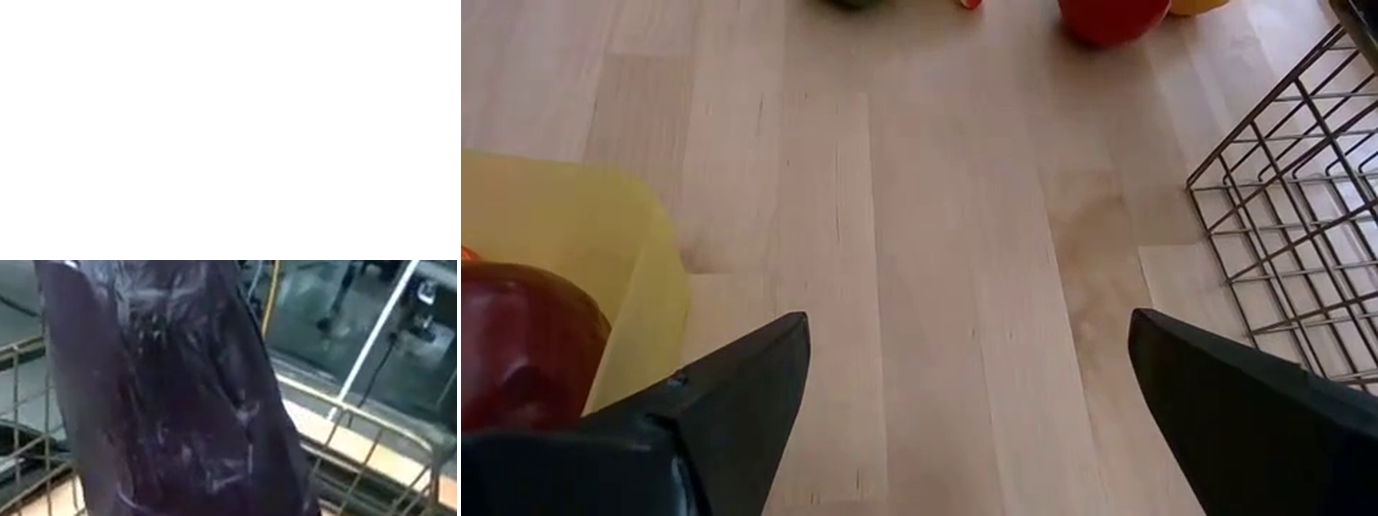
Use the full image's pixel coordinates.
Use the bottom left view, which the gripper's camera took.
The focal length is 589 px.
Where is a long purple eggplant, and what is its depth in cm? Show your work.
Position in the image: (182, 450)
Edge pixels: (83, 483), (294, 427)
Size in pixels = √((294 - 83)² + (483 - 427)²) = 218 px
Physical size ≈ 3.5 cm
Distance from the camera = focal length · physical size / size in pixels = 589 · 3.5 / 218 = 9.5 cm
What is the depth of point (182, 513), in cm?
8.8
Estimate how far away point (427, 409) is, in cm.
303.6
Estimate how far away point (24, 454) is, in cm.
39.2
